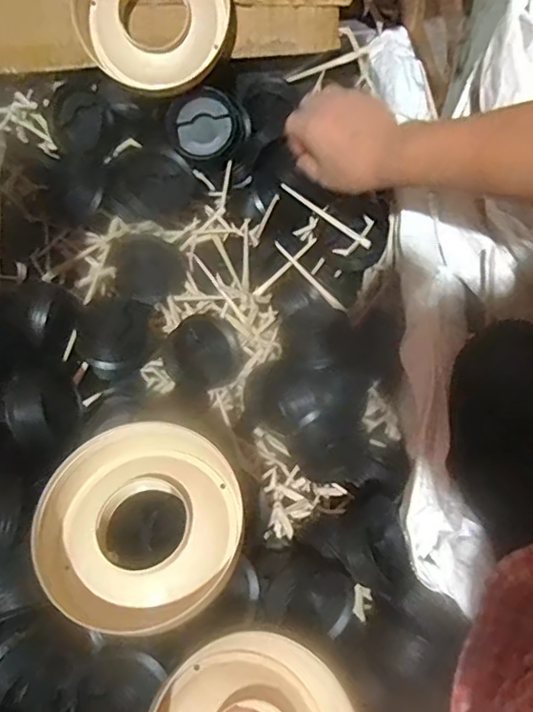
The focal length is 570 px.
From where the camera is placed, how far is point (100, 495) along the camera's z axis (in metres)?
0.454

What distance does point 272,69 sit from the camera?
0.672 m

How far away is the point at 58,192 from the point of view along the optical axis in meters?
0.630

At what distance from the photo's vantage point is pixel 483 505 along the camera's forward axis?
1.679 ft

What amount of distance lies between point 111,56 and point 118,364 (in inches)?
13.31

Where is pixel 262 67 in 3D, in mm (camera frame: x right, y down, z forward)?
(-6, -328, 666)

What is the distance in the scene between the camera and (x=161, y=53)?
622 mm

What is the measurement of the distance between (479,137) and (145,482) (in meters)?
0.351

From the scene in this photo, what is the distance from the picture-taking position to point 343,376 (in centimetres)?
54.2

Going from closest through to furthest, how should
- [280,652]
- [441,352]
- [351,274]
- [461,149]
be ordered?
[461,149] → [280,652] → [441,352] → [351,274]

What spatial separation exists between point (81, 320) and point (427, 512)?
14.22 inches

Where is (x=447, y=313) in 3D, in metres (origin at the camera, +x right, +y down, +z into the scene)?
(0.165, -0.039, 0.529)

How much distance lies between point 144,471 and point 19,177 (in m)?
0.389

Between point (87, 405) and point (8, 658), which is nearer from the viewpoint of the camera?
point (8, 658)

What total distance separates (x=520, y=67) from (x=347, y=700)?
502mm

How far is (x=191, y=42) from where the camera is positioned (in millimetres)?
625

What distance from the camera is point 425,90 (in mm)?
599

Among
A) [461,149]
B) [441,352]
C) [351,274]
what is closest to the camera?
[461,149]

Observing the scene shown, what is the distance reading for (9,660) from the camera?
41.0cm

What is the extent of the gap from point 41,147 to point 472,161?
0.487 meters

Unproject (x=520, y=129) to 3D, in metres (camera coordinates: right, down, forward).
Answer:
(0.157, -0.140, 0.366)
